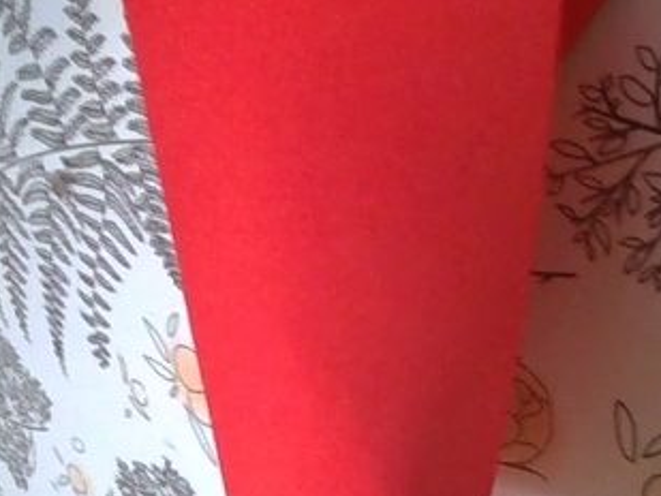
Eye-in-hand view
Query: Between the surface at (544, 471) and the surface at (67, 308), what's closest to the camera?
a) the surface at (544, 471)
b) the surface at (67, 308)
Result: a
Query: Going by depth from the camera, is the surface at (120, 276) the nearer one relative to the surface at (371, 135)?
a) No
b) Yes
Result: a
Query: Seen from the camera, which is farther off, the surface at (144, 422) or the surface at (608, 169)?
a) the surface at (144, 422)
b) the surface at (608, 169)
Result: a
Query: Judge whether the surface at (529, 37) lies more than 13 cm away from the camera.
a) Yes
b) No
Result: b
